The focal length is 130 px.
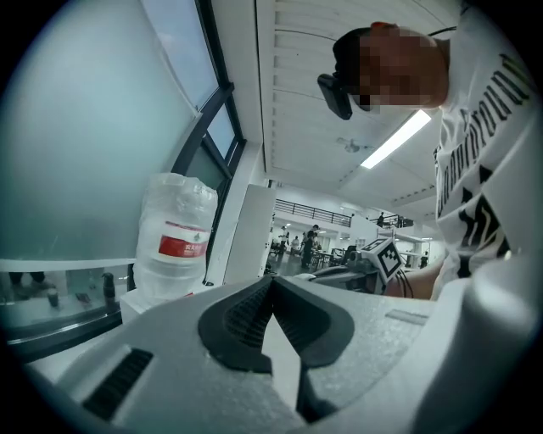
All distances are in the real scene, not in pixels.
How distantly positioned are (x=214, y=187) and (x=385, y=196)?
4.104m

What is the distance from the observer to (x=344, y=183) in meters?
2.789

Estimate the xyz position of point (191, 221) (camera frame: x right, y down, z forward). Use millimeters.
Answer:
(-253, 24, 371)

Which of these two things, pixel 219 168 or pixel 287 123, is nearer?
pixel 219 168

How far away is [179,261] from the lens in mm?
342

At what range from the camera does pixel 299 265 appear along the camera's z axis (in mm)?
3807

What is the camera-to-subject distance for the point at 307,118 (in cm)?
154.3

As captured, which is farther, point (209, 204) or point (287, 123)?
point (287, 123)

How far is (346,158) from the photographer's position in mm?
2127

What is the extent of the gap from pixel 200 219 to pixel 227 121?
5.375 ft

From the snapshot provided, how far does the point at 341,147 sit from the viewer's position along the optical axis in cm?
188.5

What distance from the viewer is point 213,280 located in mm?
1541

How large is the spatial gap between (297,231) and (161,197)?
155.15 inches

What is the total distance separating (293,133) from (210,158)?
1.438m

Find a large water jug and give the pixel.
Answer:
(174, 241)

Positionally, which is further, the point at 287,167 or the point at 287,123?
the point at 287,167

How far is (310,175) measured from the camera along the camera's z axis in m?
3.075

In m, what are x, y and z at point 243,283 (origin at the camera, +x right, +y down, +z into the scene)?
(-0.022, 0.056, 0.095)
